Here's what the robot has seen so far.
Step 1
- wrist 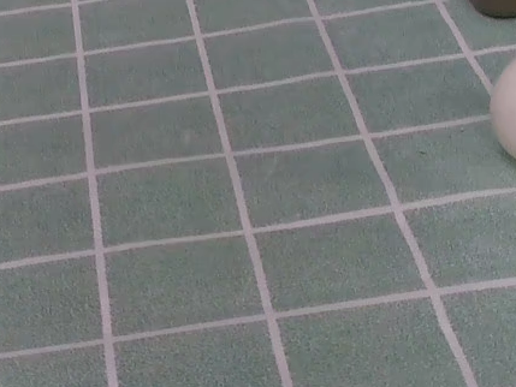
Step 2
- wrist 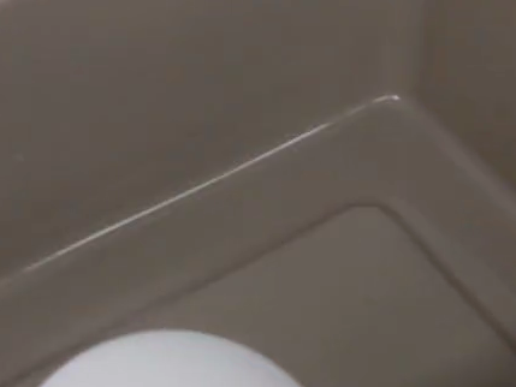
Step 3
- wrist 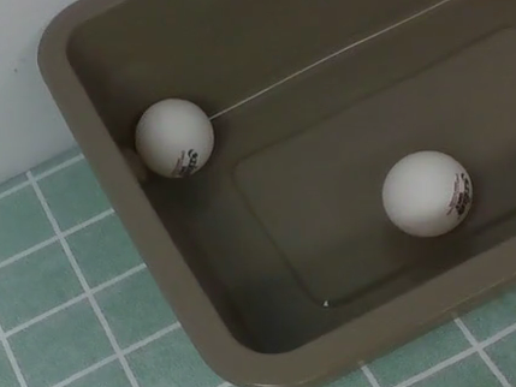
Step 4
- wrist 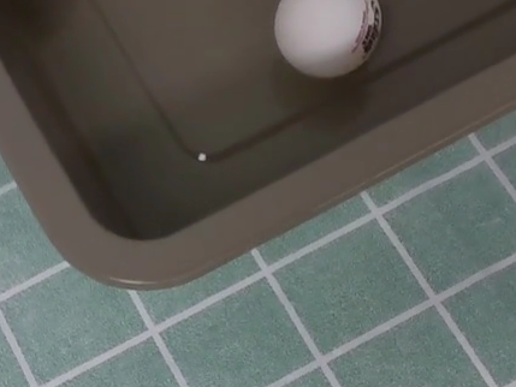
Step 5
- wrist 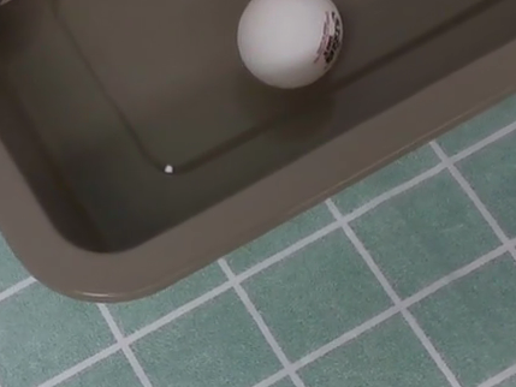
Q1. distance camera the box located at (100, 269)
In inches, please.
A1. 12.2 in

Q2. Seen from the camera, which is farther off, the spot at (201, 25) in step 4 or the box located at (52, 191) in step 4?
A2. the spot at (201, 25) in step 4

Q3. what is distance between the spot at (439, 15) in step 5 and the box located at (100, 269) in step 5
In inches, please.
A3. 8.3 in

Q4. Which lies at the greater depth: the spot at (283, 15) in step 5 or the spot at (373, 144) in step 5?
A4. the spot at (283, 15) in step 5

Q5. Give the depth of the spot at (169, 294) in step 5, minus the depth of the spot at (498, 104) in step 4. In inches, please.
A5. 2.7 in

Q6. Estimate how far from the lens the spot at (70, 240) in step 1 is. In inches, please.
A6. 13.7 in

